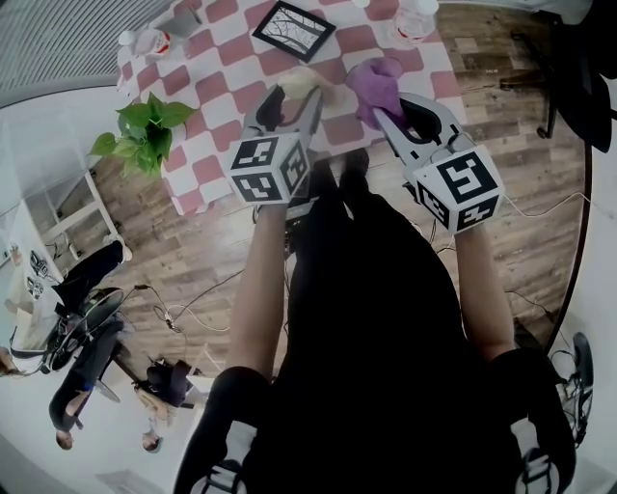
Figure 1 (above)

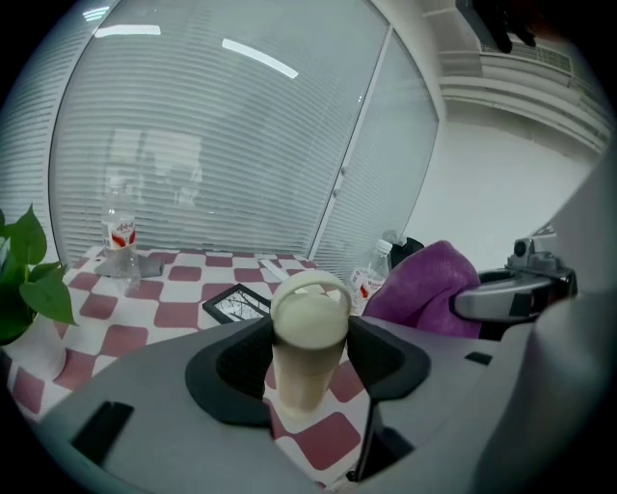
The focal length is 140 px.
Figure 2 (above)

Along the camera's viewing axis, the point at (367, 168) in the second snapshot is 0.69 meters out.
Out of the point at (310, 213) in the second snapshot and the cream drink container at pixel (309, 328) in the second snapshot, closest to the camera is the cream drink container at pixel (309, 328) in the second snapshot.
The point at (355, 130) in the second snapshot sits 0.54 meters from the camera.
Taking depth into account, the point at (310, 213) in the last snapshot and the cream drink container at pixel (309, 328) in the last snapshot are 0.61 meters apart.
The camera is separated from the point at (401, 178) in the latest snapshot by 0.93 meters.
